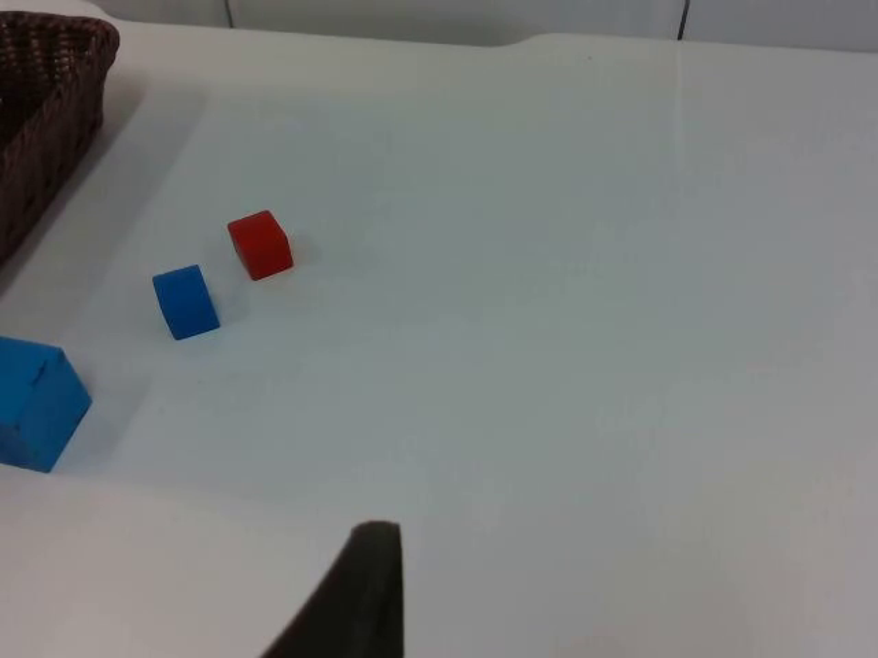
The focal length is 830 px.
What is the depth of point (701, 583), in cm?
40.4
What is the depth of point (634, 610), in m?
0.396
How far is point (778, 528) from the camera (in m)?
0.422
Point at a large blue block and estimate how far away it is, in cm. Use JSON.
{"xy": [34, 405], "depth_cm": 43.0}
